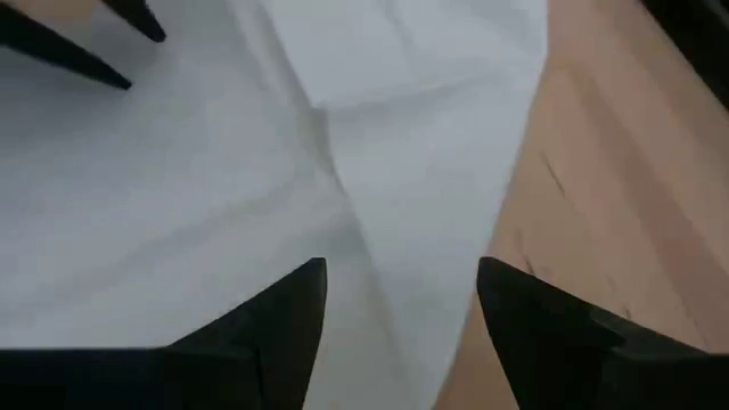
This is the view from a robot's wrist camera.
Q1. Roughly how far is the spot at pixel (131, 292) from the spot at pixel (671, 203) in the actual scene?
(A) 47.7 cm
(B) 22.0 cm
A1. (B) 22.0 cm

Q2. What's the depth to the spot at pixel (671, 203)?
(A) 15.6 cm
(B) 5.1 cm
(C) 8.9 cm
(D) 27.3 cm
A2. (A) 15.6 cm

Q3. Between the spot at pixel (305, 365) and the spot at pixel (293, 137), how far is it?
(A) 10.1 cm
(B) 5.2 cm
A3. (A) 10.1 cm

Q4. Depth of the spot at pixel (305, 365) from the viewer?
(A) 8.4 cm
(B) 15.7 cm
A4. (A) 8.4 cm

Q5. How far is the spot at pixel (131, 292) from where the picture was taken?
(A) 9.3 cm
(B) 13.3 cm
A5. (B) 13.3 cm

Q6. Is the spot at pixel (575, 72) out past 30 cm from the camera?
(A) No
(B) Yes
A6. (A) No

